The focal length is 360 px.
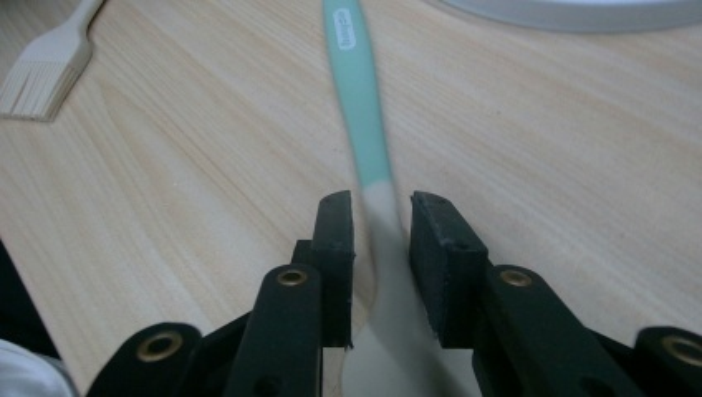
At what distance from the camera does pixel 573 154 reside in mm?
120

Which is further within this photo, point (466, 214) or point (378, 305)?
point (466, 214)

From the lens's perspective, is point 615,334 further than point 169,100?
No

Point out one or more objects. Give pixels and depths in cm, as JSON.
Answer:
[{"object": "teal-handled spatula", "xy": [360, 100], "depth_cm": 13.6}]

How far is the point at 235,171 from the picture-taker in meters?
0.138

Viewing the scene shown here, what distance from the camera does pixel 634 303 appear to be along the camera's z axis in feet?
0.329

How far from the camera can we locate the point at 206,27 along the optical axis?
17.4 cm

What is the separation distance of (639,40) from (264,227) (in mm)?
155

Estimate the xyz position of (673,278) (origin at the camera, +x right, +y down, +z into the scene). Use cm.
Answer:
(9.2, 2.3, 10.1)

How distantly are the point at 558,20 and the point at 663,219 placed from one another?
82 mm

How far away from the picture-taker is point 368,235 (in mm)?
103

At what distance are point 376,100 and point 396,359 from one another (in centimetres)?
9.3

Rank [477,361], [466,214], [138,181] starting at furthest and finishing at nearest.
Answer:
[138,181] → [466,214] → [477,361]

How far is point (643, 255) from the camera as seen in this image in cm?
10.5

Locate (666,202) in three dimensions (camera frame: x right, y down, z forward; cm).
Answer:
(9.7, 0.1, 11.0)

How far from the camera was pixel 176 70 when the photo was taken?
16.5 centimetres

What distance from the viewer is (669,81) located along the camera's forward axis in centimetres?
12.5

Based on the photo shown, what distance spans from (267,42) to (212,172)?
6.8 cm
